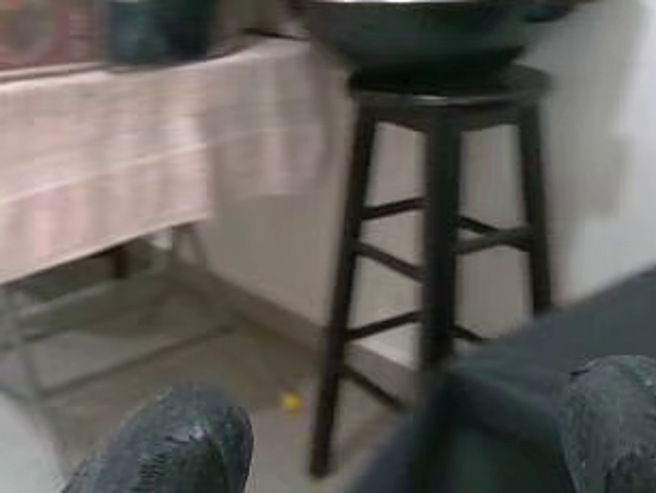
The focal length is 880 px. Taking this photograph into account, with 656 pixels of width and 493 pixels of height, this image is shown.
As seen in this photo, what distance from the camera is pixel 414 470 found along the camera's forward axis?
33.9 cm

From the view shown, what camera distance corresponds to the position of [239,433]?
9.6 cm

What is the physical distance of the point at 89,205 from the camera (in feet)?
3.65

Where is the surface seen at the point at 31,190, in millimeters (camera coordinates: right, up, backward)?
(-354, 66, -1067)

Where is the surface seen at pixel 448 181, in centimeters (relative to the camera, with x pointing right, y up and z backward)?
(14.0, 7.4, -101.9)

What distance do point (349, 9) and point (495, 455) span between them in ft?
2.38

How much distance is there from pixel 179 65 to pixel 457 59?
36.5 centimetres

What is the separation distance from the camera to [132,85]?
1.11m

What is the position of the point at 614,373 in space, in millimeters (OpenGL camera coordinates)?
(30, -13, -92)

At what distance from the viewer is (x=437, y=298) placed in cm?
104.5

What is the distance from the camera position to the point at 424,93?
101.0 cm

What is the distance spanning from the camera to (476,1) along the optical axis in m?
0.93

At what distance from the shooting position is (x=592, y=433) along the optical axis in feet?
0.29

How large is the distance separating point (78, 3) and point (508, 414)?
90.6 centimetres

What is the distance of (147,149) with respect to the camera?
1.14m
